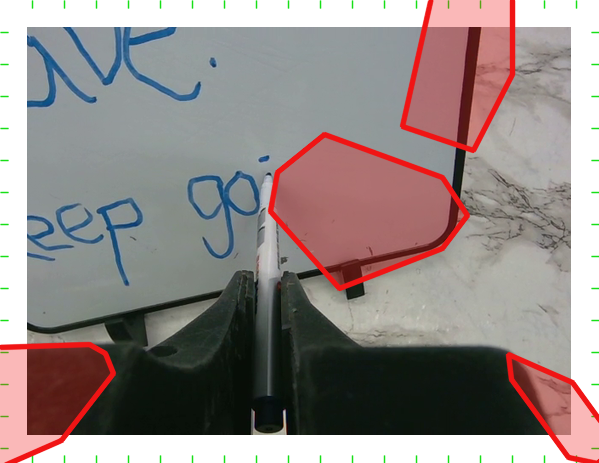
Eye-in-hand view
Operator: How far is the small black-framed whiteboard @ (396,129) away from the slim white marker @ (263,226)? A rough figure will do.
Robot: 9 cm
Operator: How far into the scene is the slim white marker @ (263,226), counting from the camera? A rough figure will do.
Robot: 17 cm
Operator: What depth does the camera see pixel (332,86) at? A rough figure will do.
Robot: 18 cm
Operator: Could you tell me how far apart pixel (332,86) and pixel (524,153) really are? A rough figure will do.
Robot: 22 cm
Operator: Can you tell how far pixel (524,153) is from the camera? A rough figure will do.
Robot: 31 cm
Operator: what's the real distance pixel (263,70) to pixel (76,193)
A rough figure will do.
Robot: 12 cm
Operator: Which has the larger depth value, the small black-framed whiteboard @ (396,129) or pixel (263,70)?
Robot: the small black-framed whiteboard @ (396,129)
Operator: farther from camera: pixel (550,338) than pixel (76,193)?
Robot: yes
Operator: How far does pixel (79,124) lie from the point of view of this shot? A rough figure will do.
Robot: 17 cm
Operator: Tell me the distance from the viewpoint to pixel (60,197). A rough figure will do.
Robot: 19 cm
